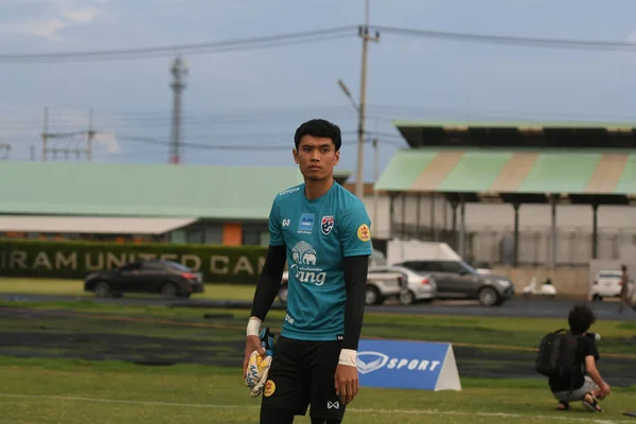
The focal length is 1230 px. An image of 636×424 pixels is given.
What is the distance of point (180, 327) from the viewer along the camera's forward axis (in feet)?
96.7

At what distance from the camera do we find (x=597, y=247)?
6744 centimetres

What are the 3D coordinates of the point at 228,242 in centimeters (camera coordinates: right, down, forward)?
(-569, 192, 7831)

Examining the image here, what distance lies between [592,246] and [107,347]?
4936 cm

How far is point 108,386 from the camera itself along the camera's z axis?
618 inches

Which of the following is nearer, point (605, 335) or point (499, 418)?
point (499, 418)

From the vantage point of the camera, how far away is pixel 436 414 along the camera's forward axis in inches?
496

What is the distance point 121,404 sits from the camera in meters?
13.2

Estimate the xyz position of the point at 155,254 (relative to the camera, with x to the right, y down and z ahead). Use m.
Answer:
(-8.77, 2.31, 66.50)

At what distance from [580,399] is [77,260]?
2243 inches

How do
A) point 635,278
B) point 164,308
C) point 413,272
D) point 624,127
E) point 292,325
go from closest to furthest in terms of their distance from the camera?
1. point 292,325
2. point 164,308
3. point 413,272
4. point 635,278
5. point 624,127

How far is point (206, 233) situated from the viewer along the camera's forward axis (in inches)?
3108

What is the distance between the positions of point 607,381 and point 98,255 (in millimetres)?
51384

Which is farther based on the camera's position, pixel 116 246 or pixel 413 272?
pixel 116 246

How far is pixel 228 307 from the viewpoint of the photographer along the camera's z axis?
133ft

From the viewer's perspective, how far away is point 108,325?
2880 cm

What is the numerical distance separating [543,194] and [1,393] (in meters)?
58.2

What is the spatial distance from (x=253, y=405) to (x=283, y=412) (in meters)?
7.24

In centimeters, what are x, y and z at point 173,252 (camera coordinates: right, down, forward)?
(-787, 222, 6706)

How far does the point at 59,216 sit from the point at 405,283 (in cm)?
3613

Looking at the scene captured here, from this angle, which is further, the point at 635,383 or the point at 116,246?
the point at 116,246

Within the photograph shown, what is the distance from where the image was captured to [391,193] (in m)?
64.6

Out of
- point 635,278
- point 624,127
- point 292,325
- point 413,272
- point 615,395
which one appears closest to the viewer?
point 292,325
